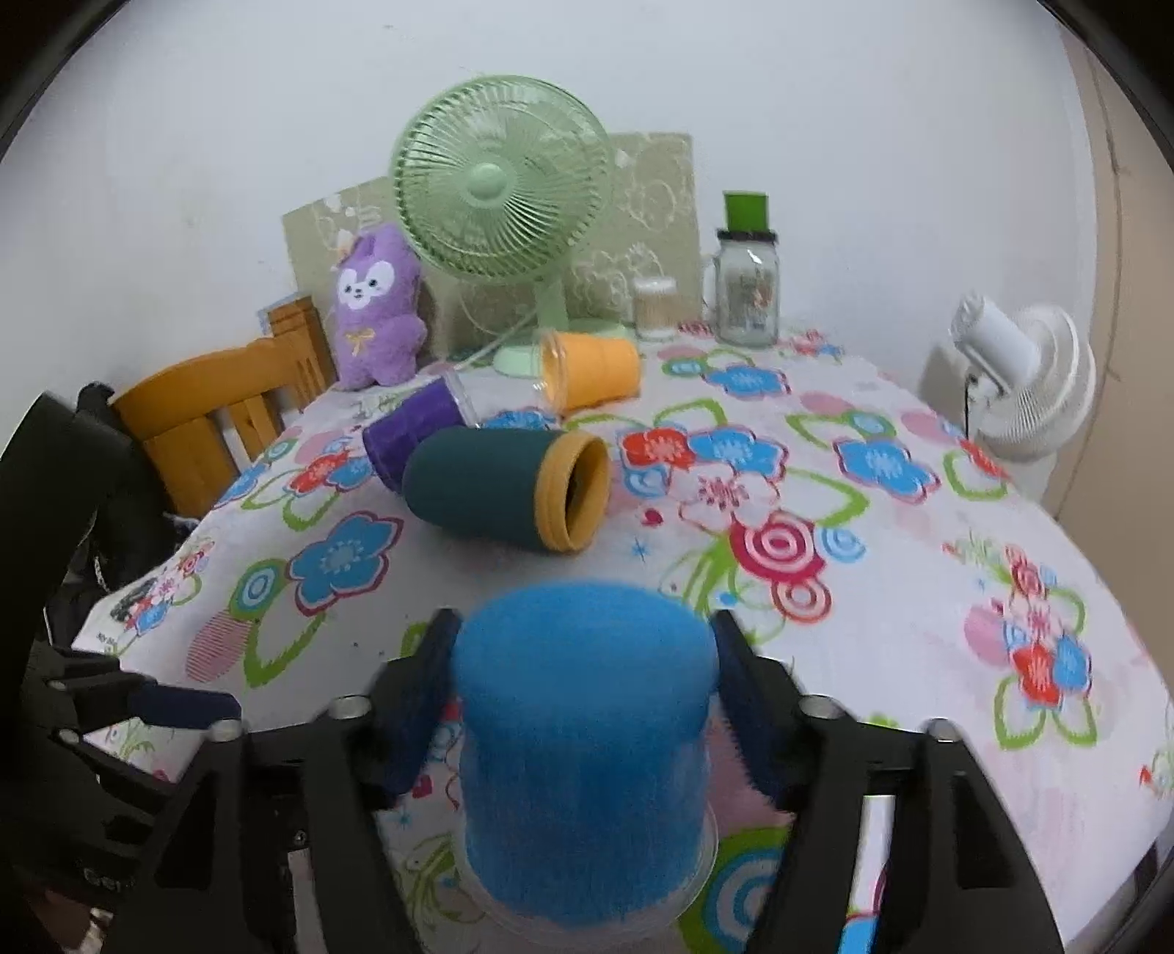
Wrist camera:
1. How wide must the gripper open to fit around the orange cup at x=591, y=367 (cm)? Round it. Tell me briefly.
Edge to edge, the orange cup at x=591, y=367 spans 6cm.
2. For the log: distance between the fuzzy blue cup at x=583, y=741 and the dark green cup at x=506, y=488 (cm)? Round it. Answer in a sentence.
In the real scene, the fuzzy blue cup at x=583, y=741 and the dark green cup at x=506, y=488 are separated by 15cm, point to point.
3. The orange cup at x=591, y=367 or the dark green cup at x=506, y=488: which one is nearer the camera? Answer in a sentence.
Looking at the orange cup at x=591, y=367 and the dark green cup at x=506, y=488, what sits nearer the lens is the dark green cup.
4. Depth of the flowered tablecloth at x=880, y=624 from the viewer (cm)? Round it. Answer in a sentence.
Along the camera's viewing axis, the flowered tablecloth at x=880, y=624 is 17cm out.
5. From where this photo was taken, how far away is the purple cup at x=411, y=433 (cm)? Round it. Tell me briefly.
The depth of the purple cup at x=411, y=433 is 29cm.
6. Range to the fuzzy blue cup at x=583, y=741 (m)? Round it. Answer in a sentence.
In this image, the depth of the fuzzy blue cup at x=583, y=741 is roughly 0.08m.
